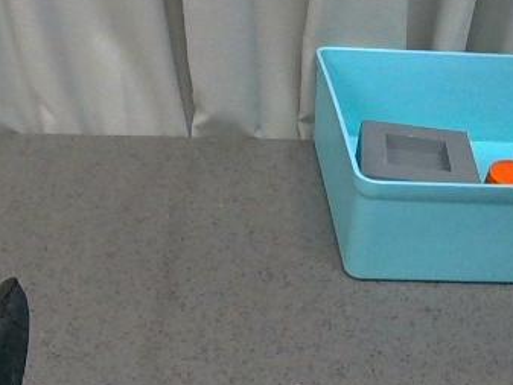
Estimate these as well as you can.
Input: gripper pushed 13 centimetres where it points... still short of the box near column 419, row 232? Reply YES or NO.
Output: YES
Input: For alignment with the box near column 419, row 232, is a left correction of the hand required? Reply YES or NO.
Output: NO
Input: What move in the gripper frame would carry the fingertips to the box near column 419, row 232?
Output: right 14.0 centimetres; down 19.0 centimetres; forward 29.0 centimetres
